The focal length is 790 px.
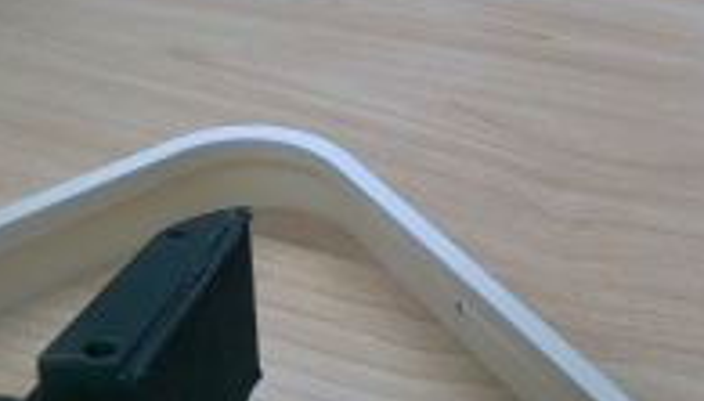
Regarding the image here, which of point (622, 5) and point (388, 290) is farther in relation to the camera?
point (622, 5)

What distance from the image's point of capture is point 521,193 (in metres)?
0.251

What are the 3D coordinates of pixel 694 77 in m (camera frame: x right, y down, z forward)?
(0.134, -0.048, 0.292)

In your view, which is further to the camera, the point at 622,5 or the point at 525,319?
the point at 622,5

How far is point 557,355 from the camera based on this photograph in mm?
167

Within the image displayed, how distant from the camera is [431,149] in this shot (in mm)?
270

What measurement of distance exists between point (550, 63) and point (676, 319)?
0.129 metres

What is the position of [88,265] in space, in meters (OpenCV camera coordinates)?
(-0.074, 0.019, 0.234)

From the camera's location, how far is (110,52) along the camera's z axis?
1.065 ft

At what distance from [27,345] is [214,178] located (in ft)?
0.219

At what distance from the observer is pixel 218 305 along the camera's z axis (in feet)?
0.287

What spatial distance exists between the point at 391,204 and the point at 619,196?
0.087 m

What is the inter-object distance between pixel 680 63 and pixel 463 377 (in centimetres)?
17.3

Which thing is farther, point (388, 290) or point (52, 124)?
point (52, 124)

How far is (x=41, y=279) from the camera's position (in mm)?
228

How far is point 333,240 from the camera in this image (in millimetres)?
241

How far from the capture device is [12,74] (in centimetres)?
31.8
